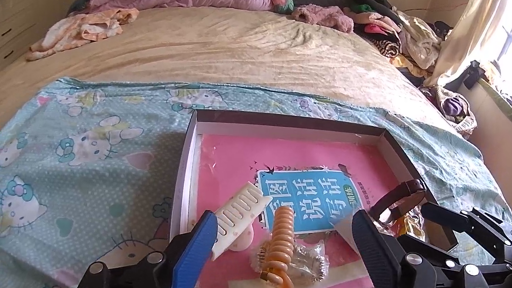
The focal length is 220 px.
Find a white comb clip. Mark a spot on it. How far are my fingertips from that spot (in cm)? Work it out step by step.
Where the fingertips would meet: pixel (282, 216), depth ≈ 13.1 cm
White comb clip: pixel (239, 214), depth ≈ 17.0 cm
Ahead = object depth − fingertip depth = 17.0 − 13.1 = 3.9 cm
Right of the fingertips ≈ -3.5 cm
Down from the fingertips ≈ 0.9 cm
Distance = √(ahead² + right² + down²) = √(3.9² + (-3.5)² + 0.9²) = 5.3 cm
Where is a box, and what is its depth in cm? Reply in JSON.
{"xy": [284, 122], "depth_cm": 30.0}
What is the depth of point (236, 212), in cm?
17.0
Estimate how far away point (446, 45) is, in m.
1.272
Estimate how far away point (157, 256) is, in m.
0.071
